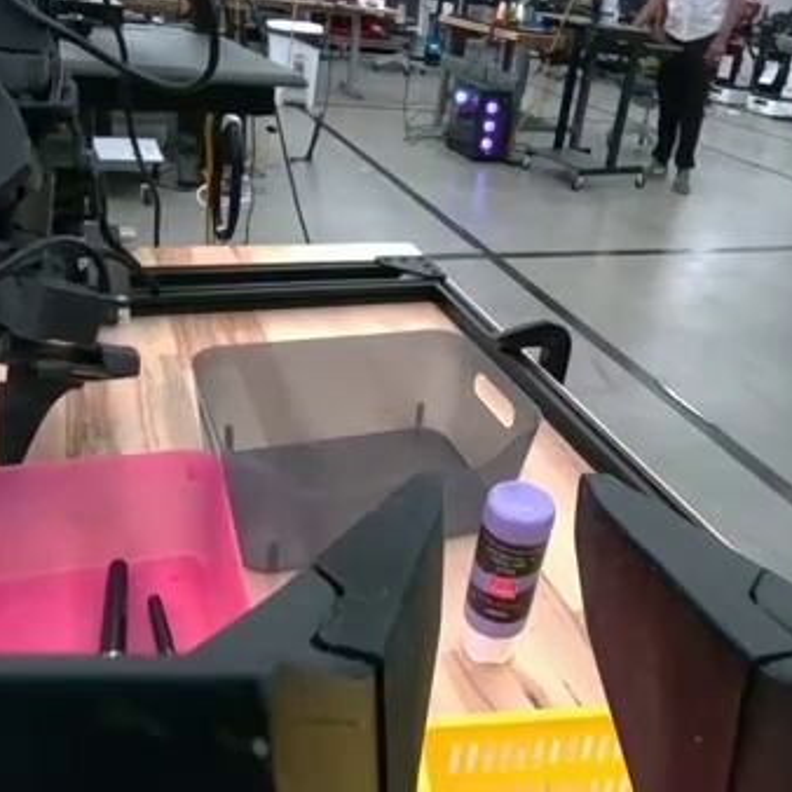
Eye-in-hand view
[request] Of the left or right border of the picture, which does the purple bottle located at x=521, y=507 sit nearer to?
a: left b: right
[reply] b
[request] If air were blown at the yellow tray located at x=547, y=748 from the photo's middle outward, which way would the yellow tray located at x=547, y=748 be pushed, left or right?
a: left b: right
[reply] b
